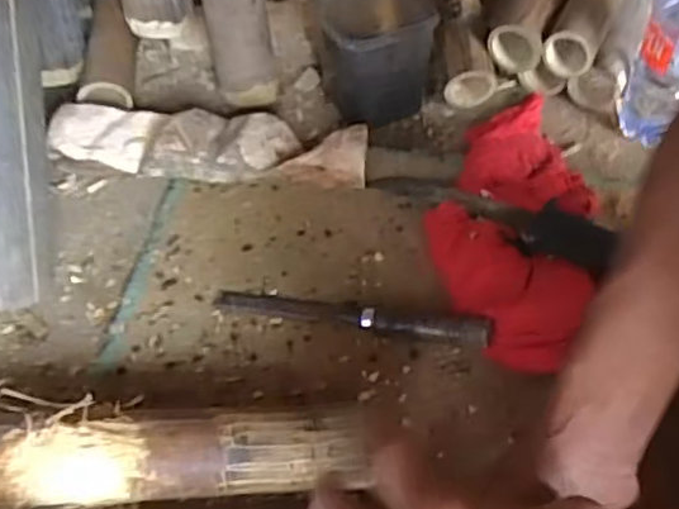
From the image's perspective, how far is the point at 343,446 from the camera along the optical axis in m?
0.519

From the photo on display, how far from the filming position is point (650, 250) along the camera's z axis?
367 millimetres

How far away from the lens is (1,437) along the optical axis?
0.537m

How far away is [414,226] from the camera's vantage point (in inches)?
27.82

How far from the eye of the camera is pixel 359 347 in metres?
0.631

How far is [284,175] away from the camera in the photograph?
0.716m

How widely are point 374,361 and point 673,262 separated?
306 mm

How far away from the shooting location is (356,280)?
2.211 feet

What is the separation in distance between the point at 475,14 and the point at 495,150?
0.172 m

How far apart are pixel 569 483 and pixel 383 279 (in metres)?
0.336

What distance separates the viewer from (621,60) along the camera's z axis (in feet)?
2.575

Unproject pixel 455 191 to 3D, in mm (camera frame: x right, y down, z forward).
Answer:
(113, -60, 700)

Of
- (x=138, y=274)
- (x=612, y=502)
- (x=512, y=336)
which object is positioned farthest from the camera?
(x=138, y=274)

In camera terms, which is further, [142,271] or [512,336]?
[142,271]

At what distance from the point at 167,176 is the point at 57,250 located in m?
0.117

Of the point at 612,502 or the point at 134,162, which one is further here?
the point at 134,162

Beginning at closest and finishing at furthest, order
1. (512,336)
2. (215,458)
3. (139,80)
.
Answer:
(215,458), (512,336), (139,80)

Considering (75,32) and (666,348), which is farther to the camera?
(75,32)

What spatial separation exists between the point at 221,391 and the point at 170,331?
7.7cm

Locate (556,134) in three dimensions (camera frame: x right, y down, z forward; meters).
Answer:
(0.244, -0.134, 0.796)

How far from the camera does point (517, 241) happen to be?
2.132 feet

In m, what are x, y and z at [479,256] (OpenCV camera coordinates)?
(0.125, 0.002, 0.642)

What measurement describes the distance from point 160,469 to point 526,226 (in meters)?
0.353
